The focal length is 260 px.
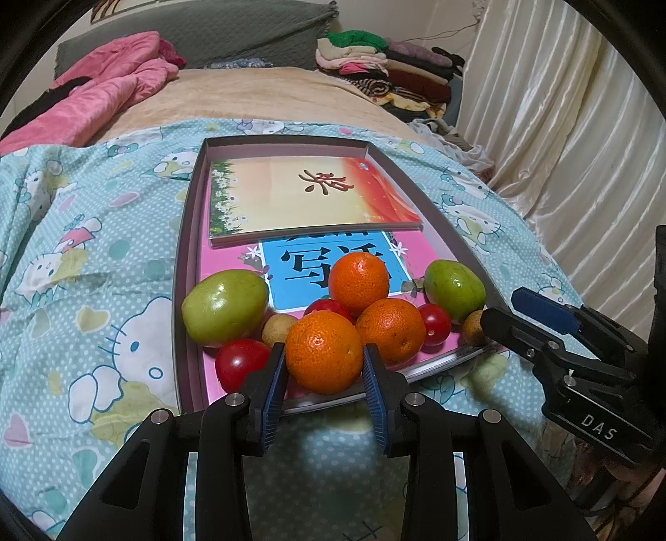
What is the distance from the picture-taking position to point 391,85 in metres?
1.189

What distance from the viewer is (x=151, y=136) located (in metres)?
0.276

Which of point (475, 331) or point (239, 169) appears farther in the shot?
point (239, 169)

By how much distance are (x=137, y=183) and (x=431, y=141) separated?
1395 mm

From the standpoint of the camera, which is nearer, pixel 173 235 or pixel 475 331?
pixel 475 331

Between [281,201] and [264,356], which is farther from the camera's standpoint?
[281,201]

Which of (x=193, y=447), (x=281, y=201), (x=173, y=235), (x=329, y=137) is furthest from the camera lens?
(x=329, y=137)

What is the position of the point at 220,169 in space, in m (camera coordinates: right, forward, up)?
(-0.115, 0.239, 0.123)

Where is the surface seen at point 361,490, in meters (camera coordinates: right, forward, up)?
(0.019, 0.107, -0.114)

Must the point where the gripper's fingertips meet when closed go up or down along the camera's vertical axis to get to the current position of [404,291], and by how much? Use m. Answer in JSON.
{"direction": "up", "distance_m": 0.030}

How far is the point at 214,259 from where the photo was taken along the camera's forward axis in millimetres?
178

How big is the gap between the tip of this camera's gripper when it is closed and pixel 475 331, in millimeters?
99

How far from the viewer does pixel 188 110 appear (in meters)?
0.396

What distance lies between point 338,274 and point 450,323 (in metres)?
0.081

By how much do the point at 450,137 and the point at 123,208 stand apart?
1.540 meters

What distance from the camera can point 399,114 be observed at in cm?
128.1

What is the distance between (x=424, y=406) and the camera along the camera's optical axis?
0.073m

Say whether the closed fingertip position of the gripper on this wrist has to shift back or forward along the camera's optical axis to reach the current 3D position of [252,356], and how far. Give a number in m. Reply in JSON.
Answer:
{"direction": "back", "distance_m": 0.019}

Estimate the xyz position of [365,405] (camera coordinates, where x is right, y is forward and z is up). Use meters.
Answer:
(0.023, 0.143, -0.073)

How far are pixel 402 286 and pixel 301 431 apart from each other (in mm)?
130

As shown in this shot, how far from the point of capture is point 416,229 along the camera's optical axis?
0.823 feet

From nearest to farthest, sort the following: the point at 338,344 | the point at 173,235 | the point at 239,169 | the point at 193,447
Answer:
the point at 193,447 → the point at 338,344 → the point at 173,235 → the point at 239,169

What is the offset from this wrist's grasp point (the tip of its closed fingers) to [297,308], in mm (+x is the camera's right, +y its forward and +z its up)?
(-19, 36, 19)

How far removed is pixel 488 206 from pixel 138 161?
1.698 feet

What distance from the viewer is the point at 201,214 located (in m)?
0.197

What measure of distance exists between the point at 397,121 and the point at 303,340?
76.0 cm

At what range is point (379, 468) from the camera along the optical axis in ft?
0.385
